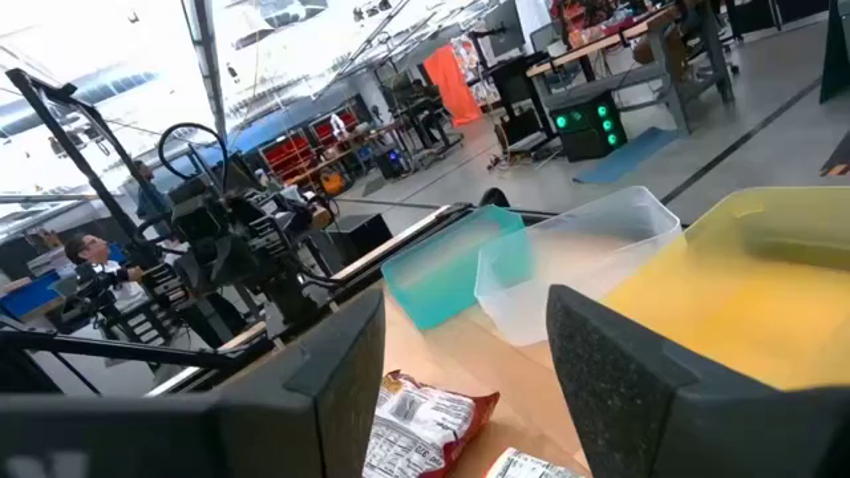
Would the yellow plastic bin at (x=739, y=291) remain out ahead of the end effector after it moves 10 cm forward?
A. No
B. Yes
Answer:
B.
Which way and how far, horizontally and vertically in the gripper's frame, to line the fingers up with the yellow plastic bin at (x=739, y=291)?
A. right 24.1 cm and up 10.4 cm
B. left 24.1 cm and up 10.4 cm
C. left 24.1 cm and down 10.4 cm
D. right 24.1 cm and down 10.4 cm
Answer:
D.
